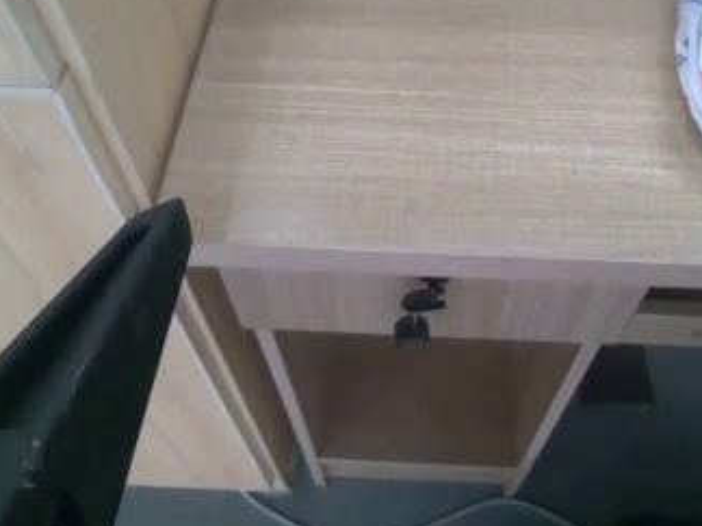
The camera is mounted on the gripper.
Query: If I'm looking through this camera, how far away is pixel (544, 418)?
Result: 75.4 cm
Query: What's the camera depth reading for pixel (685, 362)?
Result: 116.0 cm
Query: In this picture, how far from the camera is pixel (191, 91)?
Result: 50.5 cm
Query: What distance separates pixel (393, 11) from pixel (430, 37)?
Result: 3.9 cm
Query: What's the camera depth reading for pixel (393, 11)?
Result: 54.3 cm
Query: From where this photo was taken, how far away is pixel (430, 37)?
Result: 52.7 cm
